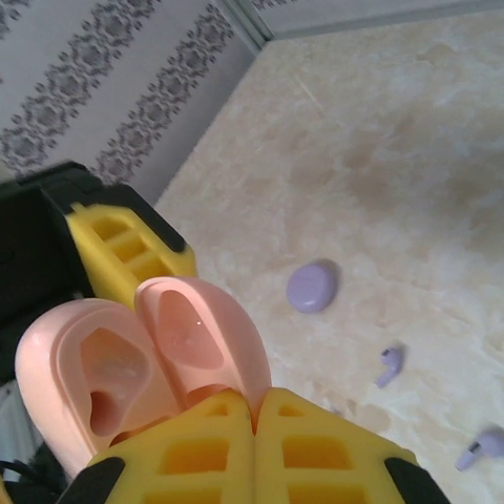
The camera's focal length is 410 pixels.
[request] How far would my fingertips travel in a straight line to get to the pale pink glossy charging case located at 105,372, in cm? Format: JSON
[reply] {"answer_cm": 3.4}
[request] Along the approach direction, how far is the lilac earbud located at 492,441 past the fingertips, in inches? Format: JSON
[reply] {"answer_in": 4.4}
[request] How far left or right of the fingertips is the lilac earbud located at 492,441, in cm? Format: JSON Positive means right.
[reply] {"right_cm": 15.0}
